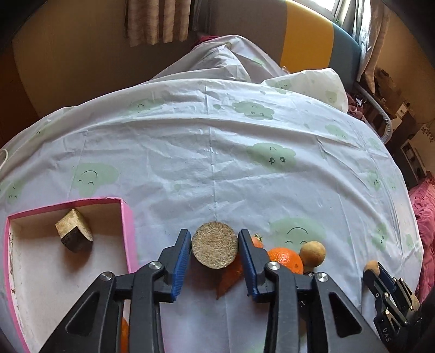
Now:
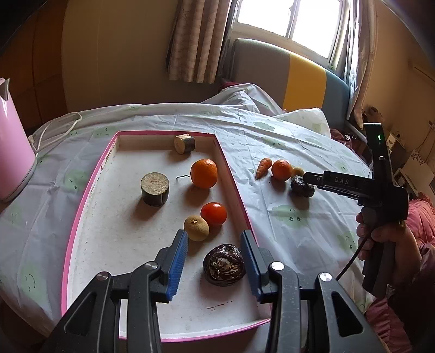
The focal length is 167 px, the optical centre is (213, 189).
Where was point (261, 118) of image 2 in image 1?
[249, 92]
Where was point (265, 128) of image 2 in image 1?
[255, 118]
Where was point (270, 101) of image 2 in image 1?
[263, 57]
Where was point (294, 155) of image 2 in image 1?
[310, 182]
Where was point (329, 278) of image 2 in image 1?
on the gripper
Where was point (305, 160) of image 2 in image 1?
[329, 189]
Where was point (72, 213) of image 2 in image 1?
out of view
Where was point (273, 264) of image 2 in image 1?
on the gripper
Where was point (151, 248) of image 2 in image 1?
out of view
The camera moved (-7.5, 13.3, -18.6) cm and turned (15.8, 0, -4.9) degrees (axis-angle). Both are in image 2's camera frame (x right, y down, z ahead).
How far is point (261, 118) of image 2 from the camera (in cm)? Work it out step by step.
In image 1: (249, 92)
Lens distortion: too large to triangulate
Depth ≈ 47.5 cm
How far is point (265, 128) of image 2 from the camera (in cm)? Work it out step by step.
In image 1: (255, 118)
Lens distortion: too large to triangulate
Depth ≈ 42.5 cm
